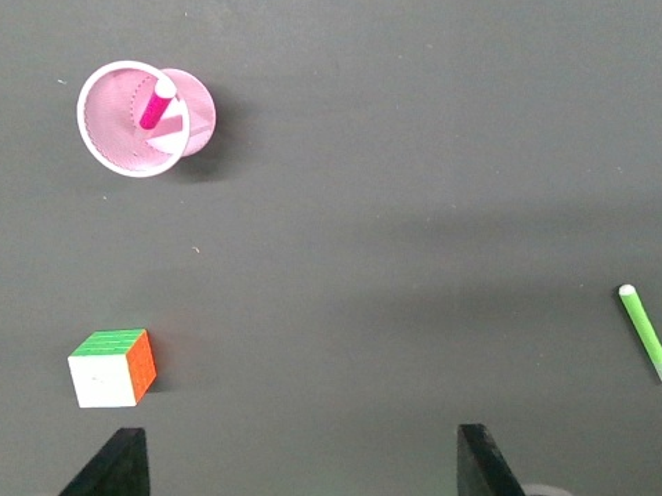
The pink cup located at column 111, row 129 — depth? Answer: It's about 463 mm away.
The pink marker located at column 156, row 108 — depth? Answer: It's about 437 mm away.
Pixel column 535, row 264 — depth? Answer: It's about 542 mm away.
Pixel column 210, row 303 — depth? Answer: It's about 574 mm away.
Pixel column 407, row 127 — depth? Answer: It's about 509 mm away.
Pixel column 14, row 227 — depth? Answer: It's about 560 mm away.
